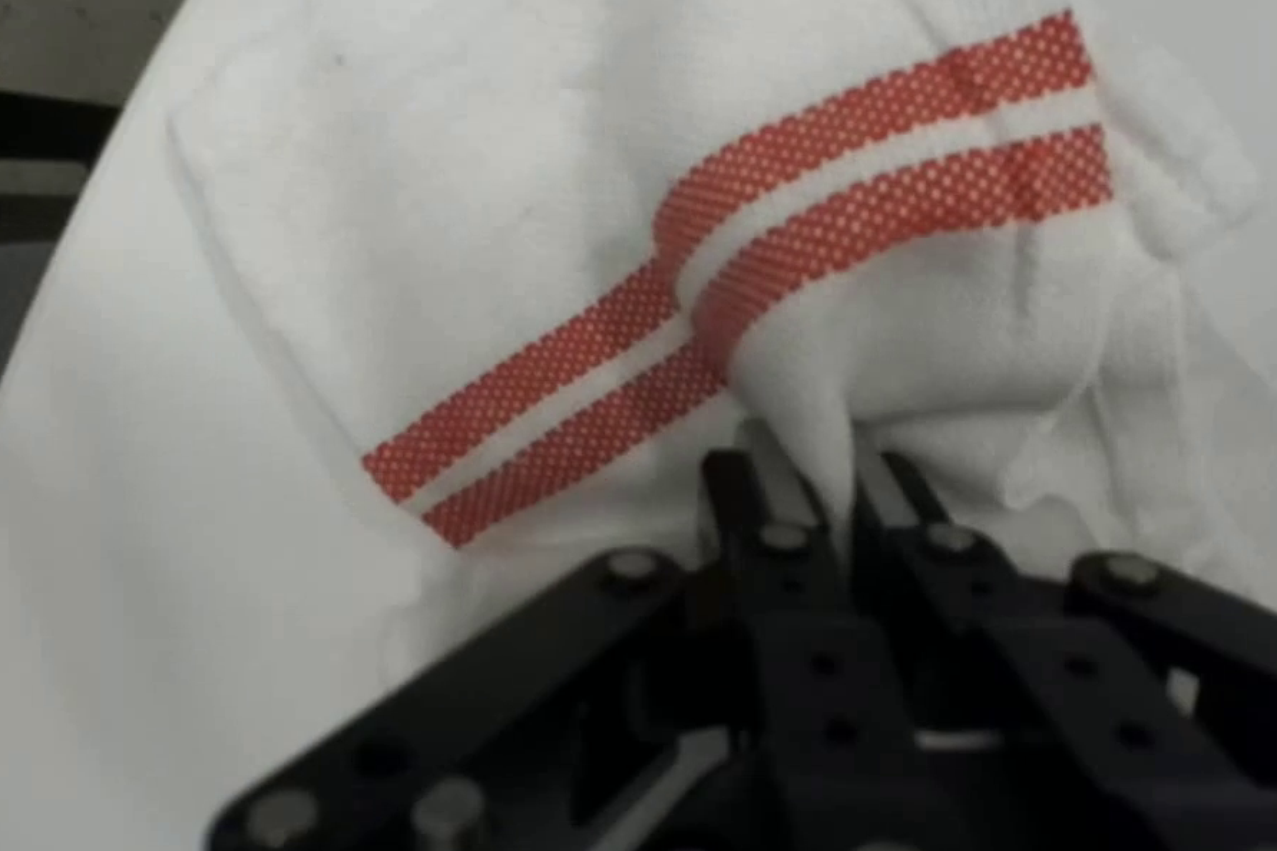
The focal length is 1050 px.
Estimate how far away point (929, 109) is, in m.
0.156
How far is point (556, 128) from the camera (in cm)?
17.5
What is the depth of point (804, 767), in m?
0.084
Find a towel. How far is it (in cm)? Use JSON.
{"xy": [702, 155], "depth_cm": 16.5}
